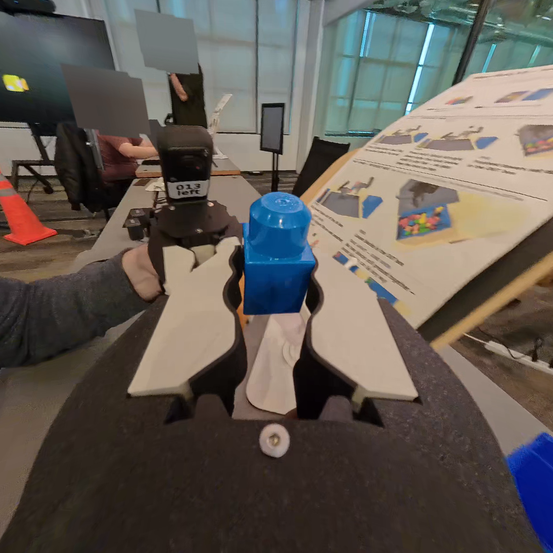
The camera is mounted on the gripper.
The 3D distance between point x=267, y=221 and the single blue block @ x=278, y=263 comes to 2 cm.
The 3D distance between point x=148, y=414 and point x=507, y=147 comes to 35 cm.
The 3D distance between point x=538, y=84 and point x=235, y=16 comes to 550 cm.
The 3D distance between point x=329, y=424 and point x=519, y=258 comes to 22 cm.
